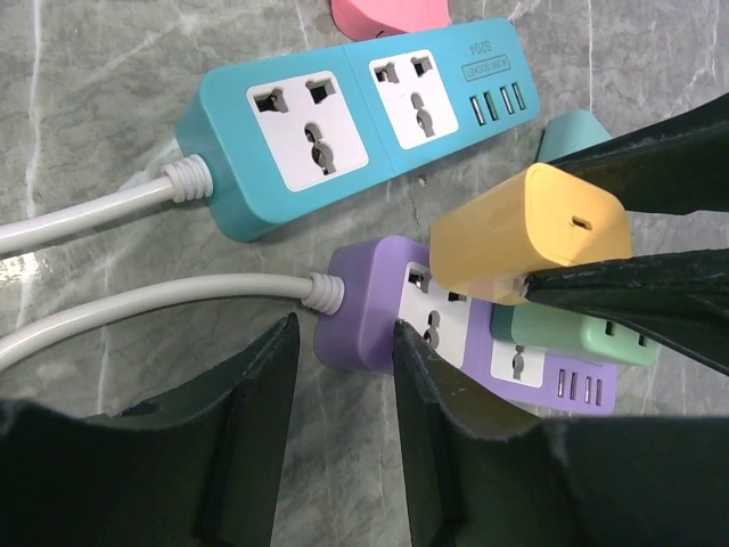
> As seen in the frame, should the yellow charger plug be carried up or down to reach the purple power strip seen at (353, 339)?
down
> Should the gripper move to the right or to the left in order to pull away from the yellow charger plug?
left
> Along the horizontal axis of the image, is the yellow charger plug left or right of the purple power strip?
right
